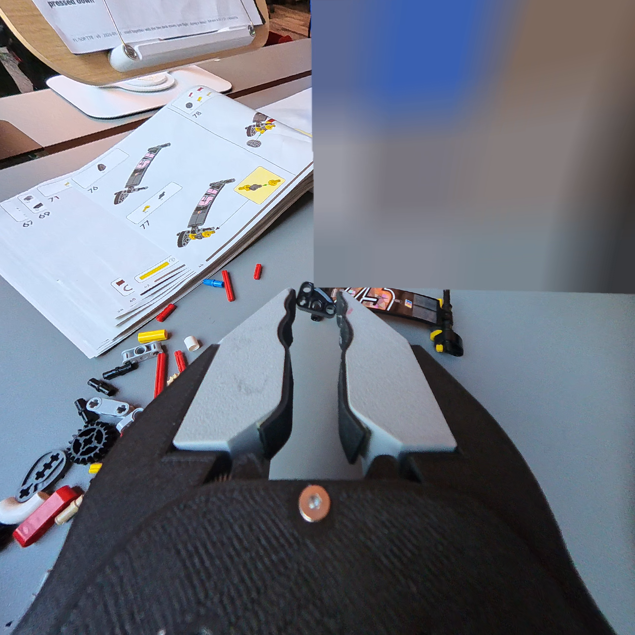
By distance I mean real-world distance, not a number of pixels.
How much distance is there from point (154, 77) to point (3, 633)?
0.596m

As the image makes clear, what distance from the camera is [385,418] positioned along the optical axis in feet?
0.228

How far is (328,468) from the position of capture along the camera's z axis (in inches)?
5.96

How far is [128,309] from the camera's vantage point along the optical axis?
0.185m

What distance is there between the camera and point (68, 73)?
0.258m

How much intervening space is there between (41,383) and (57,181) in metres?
0.218

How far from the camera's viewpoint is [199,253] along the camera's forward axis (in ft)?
0.714

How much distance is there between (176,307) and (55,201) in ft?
0.572

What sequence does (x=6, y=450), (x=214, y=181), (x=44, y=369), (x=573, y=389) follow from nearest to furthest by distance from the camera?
(x=6, y=450) → (x=44, y=369) → (x=573, y=389) → (x=214, y=181)

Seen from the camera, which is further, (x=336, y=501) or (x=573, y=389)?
(x=573, y=389)

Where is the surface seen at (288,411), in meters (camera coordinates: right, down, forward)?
(-0.008, 0.027, 0.077)

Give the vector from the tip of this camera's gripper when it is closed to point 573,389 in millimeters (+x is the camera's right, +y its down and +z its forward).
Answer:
(185, 67, 41)

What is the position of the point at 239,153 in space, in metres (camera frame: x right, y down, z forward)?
(-0.078, -0.164, 0.266)

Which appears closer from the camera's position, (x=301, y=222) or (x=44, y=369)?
(x=44, y=369)

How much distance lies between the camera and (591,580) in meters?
0.134

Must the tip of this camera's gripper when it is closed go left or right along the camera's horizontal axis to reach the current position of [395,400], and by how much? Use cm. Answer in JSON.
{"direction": "right", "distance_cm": 2.2}

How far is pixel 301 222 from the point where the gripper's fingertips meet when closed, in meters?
0.143

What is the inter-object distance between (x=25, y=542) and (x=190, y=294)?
0.152 meters

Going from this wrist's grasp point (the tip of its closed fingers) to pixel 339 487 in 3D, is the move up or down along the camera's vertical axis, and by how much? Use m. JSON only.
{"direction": "down", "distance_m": 0.048}

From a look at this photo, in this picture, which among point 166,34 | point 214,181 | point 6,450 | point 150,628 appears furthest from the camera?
point 166,34

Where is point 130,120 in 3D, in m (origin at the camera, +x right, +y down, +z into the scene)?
(-0.247, -0.261, 0.353)

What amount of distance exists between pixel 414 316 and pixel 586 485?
0.139 metres

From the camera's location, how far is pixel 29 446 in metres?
0.143

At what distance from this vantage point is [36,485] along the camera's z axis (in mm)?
131

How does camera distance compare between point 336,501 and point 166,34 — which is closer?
point 336,501

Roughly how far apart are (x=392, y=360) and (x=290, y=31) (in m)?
4.297

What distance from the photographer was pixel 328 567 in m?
0.042
